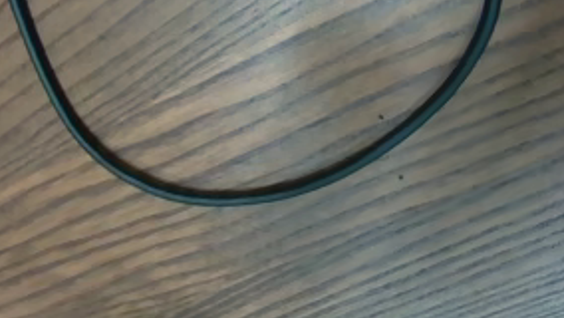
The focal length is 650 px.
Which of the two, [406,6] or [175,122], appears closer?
[406,6]

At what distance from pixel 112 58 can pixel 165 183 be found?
48 millimetres

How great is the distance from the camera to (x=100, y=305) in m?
0.261

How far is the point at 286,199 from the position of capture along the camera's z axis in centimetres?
22.3

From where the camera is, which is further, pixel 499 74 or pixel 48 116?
pixel 48 116

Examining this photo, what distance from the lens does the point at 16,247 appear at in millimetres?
262

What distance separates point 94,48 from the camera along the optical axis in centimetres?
22.3

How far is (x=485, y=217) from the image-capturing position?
0.679 ft

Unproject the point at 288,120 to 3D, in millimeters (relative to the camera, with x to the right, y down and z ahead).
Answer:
(2, -13, 213)

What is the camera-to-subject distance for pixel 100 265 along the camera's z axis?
0.833ft

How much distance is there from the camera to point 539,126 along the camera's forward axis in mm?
193

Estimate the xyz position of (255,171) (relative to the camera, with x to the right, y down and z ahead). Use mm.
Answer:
(-9, 4, 223)

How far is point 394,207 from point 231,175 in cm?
5.7

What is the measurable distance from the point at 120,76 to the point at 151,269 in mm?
75

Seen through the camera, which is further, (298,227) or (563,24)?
(298,227)

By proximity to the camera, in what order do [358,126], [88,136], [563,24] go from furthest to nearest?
[88,136] > [358,126] > [563,24]

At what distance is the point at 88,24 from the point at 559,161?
160 millimetres

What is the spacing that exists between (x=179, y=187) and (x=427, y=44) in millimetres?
100

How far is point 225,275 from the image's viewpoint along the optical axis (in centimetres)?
24.0

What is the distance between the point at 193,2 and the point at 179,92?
0.031 m

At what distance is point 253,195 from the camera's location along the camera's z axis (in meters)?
0.226

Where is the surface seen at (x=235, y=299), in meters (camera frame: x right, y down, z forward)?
(-0.017, 0.052, 0.242)

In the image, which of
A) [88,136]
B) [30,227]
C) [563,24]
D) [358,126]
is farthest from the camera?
[30,227]
